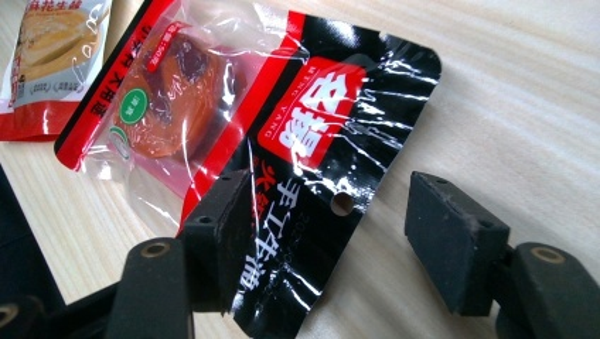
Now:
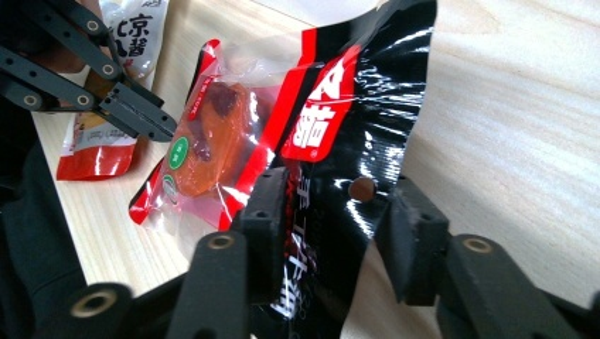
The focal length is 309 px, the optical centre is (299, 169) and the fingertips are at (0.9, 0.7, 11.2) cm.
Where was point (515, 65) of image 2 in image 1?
[507, 15]
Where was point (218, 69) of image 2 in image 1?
[183, 16]
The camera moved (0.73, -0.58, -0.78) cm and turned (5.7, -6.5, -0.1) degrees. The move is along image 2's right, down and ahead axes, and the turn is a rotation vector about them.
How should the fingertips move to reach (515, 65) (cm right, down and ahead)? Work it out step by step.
In image 1: (507, 15)
Lens distortion: small
Corrected for the turn = (507, 15) rotated by (-5.7, 6.5, 0.1) degrees = (551, 41)
Disparity in x = 551 − 515 = 36 px
Pixels from centre = 551 − 299 = 252 px
Depth = (focal length × move right − pixels from centre × move ahead) ÷ disparity = (309 × 0.73 − 252 × (-0.78)) ÷ 36 = (225.57 − (-196.56)) ÷ 36 = 422.13 ÷ 36 = 11.7 cm
Right of the camera ≈ 8.3 cm
Down from the camera ≈ -4.0 cm
Offset = (right, down, depth) − fingertips = (8.3, -4.0, 11.7) − (0.9, 0.7, 11.2) = (7.4, -4.7, 0.5) cm
Between the fingers? no
